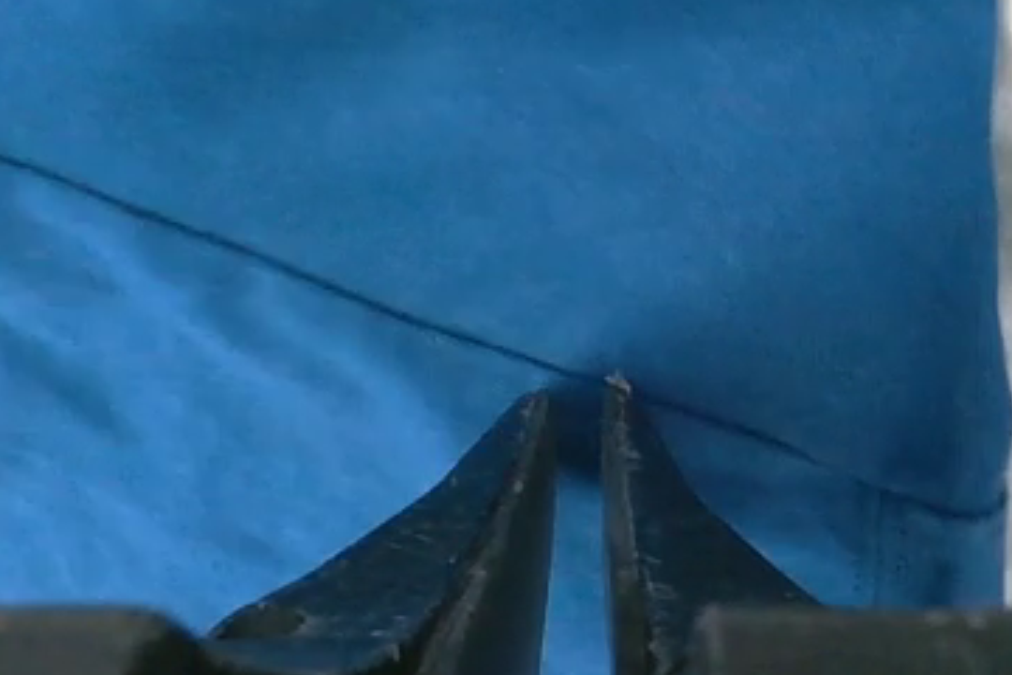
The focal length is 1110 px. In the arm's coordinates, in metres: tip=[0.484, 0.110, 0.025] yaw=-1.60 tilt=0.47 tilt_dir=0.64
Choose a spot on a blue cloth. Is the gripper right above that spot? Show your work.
Blue cloth: at (271, 43)
Spot straight below the gripper: (588, 400)
Gap right in the image ~ -0.042 m
Gap up in the image ~ 0.047 m
Image right, in the arm's axes = (cos(yaw), sin(yaw)) = (cos(-1.60), sin(-1.60)) = (-0.029, -1.000)
Image up, in the arm's axes = (-sin(yaw), cos(yaw)) = (1.000, -0.029)
Move = gap right * image right + gap up * image up = -0.042 * (-0.029, -1.000) + 0.047 * (1.000, -0.029) = (0.048, 0.041) m
Goal = tip + move = (0.484, 0.110) + (0.048, 0.041) = (0.532, 0.151) m
Distance to move = sqrt(0.048**2 + 0.041**2) = 0.063 m
Lined up (within 0.02 m)? 0.063 >= 0.02, so no
